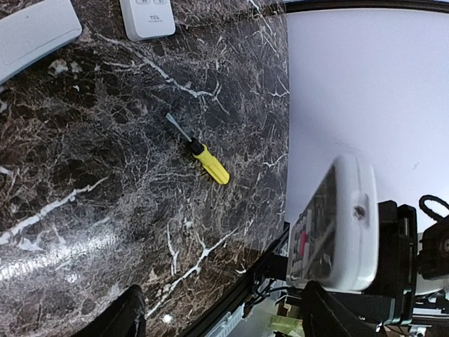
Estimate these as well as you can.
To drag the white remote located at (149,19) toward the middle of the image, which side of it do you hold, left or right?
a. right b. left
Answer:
a.
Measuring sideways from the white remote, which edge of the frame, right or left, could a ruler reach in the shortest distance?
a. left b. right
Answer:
a.
